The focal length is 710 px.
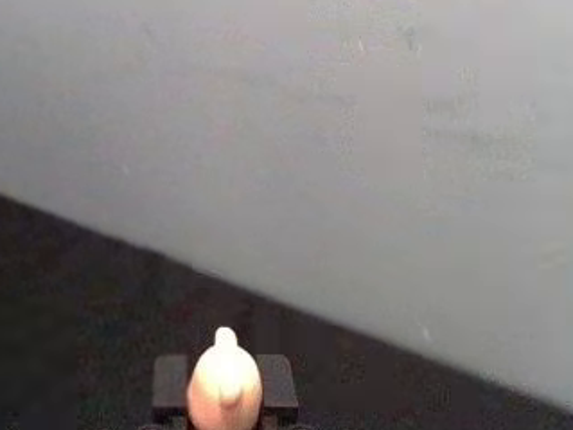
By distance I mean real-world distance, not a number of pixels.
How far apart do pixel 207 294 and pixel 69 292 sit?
0.385 feet

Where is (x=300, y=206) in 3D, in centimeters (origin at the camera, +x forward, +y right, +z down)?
(53.1, 0.9, -0.7)

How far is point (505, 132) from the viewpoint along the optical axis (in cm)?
42.2

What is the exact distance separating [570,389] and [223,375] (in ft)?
1.248

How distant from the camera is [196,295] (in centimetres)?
57.2

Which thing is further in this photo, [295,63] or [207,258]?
[207,258]

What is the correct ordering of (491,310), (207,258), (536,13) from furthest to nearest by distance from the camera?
(207,258), (491,310), (536,13)

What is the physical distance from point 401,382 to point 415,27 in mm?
224

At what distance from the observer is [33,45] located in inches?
25.06

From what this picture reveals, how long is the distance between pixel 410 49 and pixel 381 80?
0.092 feet

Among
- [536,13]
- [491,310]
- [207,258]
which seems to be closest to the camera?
[536,13]

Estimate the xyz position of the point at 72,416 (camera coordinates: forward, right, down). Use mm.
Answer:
(450, -137, 129)

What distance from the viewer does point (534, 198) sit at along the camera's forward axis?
430 mm

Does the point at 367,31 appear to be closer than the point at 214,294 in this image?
Yes

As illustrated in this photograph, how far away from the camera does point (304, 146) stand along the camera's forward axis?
50.6 centimetres

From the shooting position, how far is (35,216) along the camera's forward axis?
70.9 cm

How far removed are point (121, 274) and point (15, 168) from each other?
8.88 inches

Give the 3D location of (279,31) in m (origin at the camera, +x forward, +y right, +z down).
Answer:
(0.478, -0.005, -0.125)

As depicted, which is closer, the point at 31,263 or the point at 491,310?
the point at 491,310

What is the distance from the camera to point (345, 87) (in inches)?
18.43

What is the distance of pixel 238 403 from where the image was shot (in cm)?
14.4

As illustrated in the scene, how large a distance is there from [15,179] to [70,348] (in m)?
0.304

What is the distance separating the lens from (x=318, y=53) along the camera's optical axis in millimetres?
468
